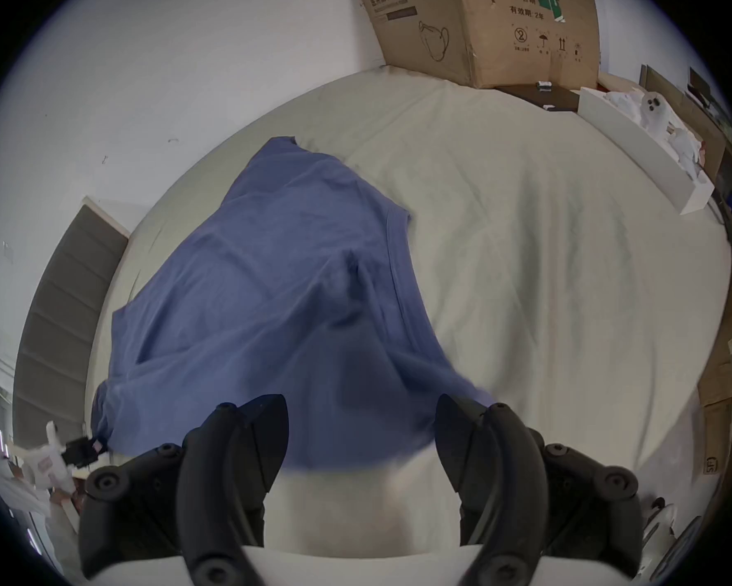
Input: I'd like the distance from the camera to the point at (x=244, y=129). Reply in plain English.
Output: 67.3 centimetres.
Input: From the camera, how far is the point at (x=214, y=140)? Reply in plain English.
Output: Roughly 71.1 centimetres from the viewpoint.
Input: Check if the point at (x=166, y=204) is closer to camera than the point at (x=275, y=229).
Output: No
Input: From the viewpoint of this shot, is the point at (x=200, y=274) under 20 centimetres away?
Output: No
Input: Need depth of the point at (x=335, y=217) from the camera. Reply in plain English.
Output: Roughly 23.6 centimetres from the viewpoint.
